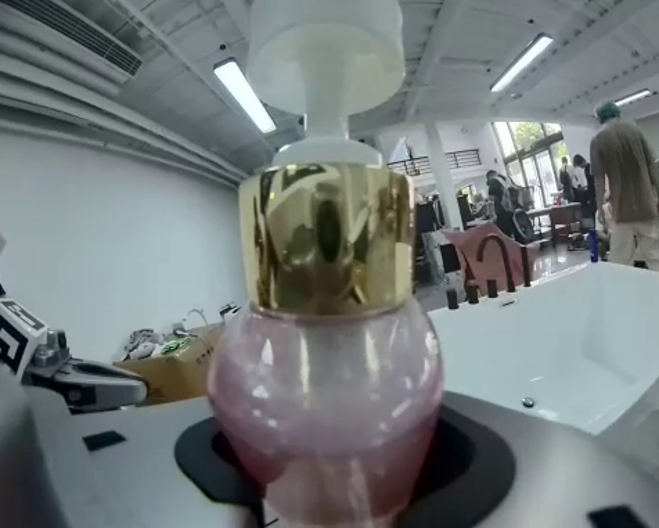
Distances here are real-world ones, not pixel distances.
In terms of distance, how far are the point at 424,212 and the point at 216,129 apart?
349.4cm

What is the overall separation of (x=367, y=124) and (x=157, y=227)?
3.394 metres

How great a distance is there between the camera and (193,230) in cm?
268.6

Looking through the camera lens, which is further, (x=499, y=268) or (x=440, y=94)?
(x=440, y=94)

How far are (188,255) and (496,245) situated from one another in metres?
3.342

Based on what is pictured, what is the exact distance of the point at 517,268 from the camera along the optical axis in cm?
131.9

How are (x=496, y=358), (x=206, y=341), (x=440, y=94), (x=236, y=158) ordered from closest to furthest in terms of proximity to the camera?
(x=496, y=358) < (x=206, y=341) < (x=440, y=94) < (x=236, y=158)

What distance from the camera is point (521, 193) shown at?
2.371m

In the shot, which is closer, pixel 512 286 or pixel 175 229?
pixel 512 286

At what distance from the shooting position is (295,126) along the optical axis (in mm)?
3024

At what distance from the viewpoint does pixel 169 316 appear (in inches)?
77.21

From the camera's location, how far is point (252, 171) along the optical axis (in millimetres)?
3702

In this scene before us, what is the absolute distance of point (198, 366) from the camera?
3.783 feet

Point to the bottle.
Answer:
(323, 374)

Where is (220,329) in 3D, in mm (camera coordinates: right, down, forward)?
(-844, 487, 1485)

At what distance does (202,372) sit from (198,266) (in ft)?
6.141

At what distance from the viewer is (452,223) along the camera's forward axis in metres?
3.191

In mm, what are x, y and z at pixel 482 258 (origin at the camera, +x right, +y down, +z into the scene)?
(627, -32, 734)
